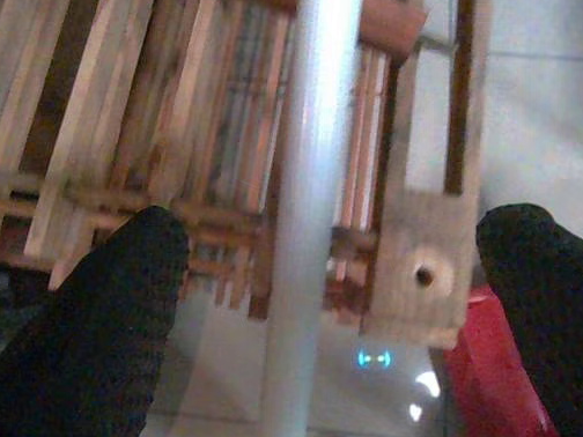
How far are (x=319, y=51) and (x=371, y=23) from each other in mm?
44

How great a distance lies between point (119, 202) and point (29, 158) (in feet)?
0.189

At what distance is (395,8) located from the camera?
0.535ft

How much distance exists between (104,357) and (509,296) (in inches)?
2.73

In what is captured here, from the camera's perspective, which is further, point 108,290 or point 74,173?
point 74,173

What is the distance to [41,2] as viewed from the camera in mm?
211

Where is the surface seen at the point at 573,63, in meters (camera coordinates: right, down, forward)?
(0.415, -0.229, 0.680)

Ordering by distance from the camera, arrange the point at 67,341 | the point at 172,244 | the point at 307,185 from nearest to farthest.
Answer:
the point at 67,341 → the point at 172,244 → the point at 307,185

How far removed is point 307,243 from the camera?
158 millimetres

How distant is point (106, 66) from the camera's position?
0.195 metres

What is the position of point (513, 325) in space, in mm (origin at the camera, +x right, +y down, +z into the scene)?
(41, 20, 89)

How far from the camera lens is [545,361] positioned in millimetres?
76

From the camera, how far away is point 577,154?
657 millimetres

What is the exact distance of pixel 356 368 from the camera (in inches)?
24.28

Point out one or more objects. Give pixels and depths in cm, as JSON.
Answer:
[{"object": "pole", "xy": [324, 94], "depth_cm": 14.2}]

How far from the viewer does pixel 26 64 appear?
20.5 centimetres

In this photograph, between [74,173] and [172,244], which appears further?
[74,173]

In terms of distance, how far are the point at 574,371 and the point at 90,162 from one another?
0.178 metres
